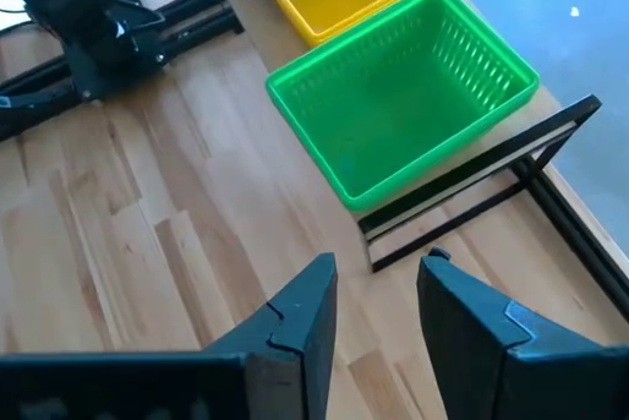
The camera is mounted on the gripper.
the green basket near (401, 96) distance from fingertips (metres): 0.246
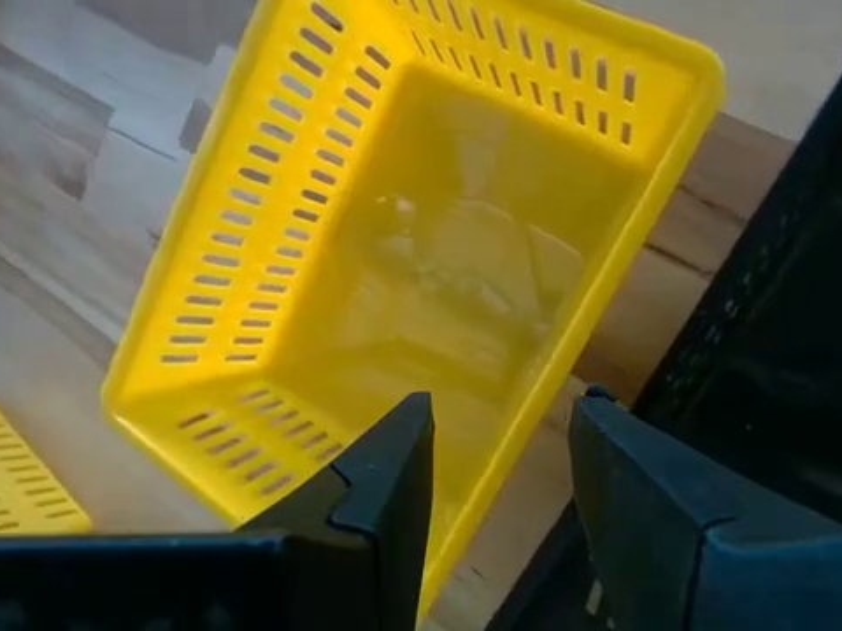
the yellow basket near (441, 246) distance from fingertips (metres): 0.092
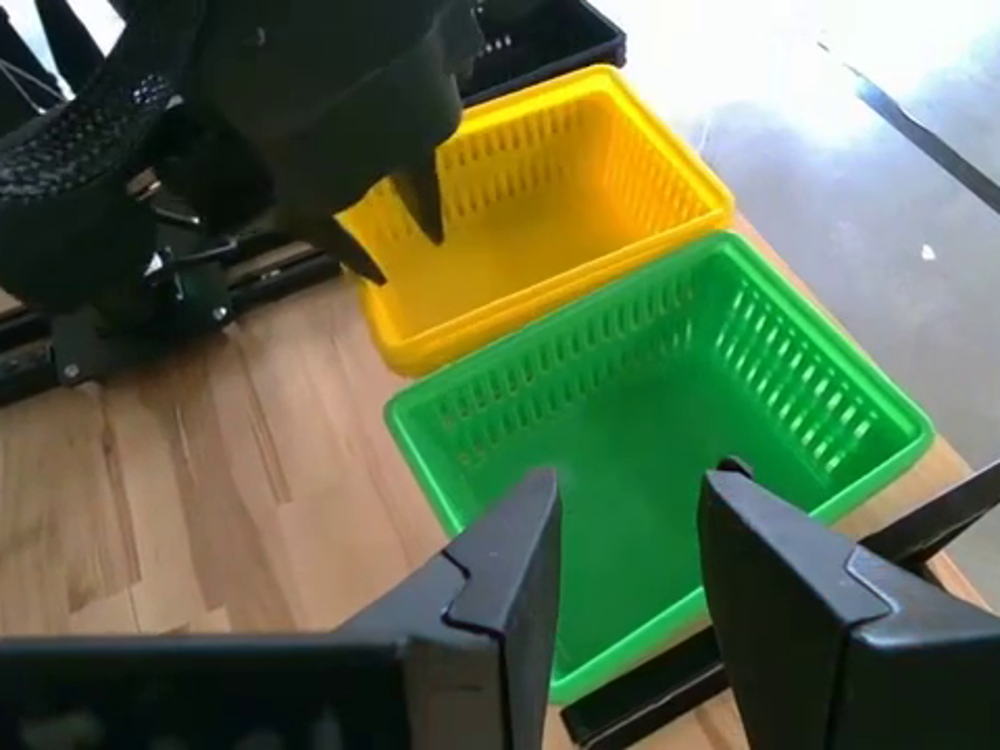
the green basket near (661, 417) distance from fingertips (metres): 0.187
